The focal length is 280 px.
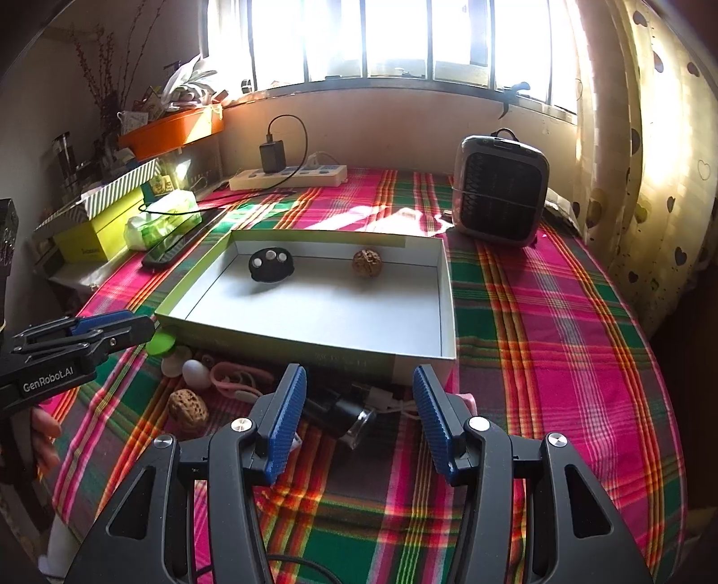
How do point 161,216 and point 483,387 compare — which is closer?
point 483,387

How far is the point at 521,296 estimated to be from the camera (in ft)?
0.82

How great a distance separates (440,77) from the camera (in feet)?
1.41

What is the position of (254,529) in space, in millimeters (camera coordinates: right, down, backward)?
(-23, 51, -43)

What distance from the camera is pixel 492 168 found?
0.26m

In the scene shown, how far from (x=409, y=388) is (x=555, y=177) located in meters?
0.61

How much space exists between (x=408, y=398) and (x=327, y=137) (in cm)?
59.5

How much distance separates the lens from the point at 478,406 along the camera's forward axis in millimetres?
169

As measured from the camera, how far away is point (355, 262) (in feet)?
0.88

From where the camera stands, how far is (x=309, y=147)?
22.84 inches

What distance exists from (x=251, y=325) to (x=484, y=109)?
1.958ft

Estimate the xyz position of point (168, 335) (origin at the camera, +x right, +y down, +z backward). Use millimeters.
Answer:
(-153, 27, -186)

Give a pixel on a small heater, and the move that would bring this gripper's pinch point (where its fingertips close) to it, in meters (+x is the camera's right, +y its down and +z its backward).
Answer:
[501,191], offset (0.167, -0.164, -0.143)

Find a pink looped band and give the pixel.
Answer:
(236,380)

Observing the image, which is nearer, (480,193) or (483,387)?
(483,387)

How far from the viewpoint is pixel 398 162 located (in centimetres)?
56.6

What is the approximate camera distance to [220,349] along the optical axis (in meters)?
0.20

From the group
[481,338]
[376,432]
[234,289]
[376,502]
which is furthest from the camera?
[234,289]
